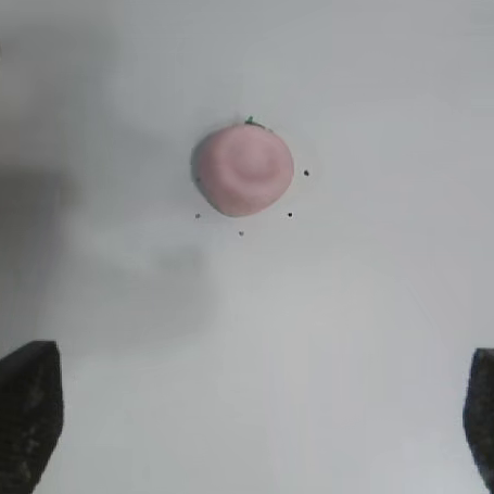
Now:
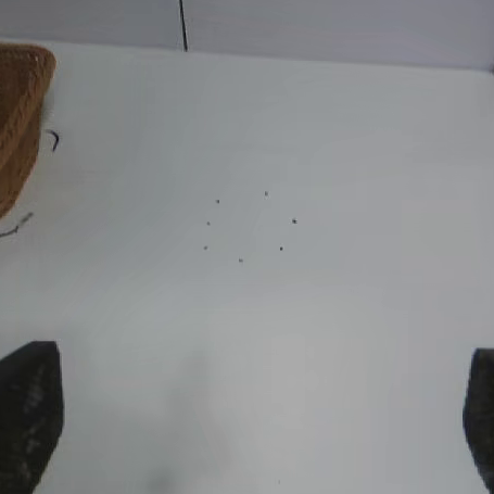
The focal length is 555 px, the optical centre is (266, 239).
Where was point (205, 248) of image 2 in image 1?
[197, 218]
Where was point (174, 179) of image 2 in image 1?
[152, 111]
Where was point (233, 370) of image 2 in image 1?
[236, 385]
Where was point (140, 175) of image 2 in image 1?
[109, 105]
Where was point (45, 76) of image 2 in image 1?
out of view
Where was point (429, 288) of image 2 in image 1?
[464, 267]
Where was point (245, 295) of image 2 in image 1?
[247, 286]
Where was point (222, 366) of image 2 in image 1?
[223, 380]
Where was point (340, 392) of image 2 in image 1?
[353, 409]
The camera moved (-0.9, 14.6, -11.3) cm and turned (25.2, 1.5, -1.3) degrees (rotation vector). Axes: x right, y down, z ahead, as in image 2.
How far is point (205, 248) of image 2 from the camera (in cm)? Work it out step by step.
In image 1: (197, 218)
Lens distortion: small
With the camera's turn undone = (197, 218) rotated by (-25.2, -1.5, 1.3) degrees = (173, 473)
Parallax in y = 473 − 248 = 225 px
Pixels from centre = 473 − 239 = 234 px
Depth = (focal length × move down − pixels from centre × move ahead) / parallax = (555 × 14.6 − 234 × (-11.3)) / 225 = (8103 − (-2644.2)) / 225 = 10747.2 / 225 = 47.8 cm
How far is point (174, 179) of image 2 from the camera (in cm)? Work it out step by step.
In image 1: (152, 111)
Lens distortion: small
With the camera's turn undone = (152, 111) rotated by (-25.2, -1.5, 1.3) degrees = (137, 356)
Parallax in y = 356 − 179 = 177 px
Pixels from centre = 356 − 239 = 117 px
Depth = (focal length × move down − pixels from centre × move ahead) / parallax = (555 × 14.6 − 117 × (-11.3)) / 177 = (8103 − (-1322.1)) / 177 = 9425.1 / 177 = 53.2 cm
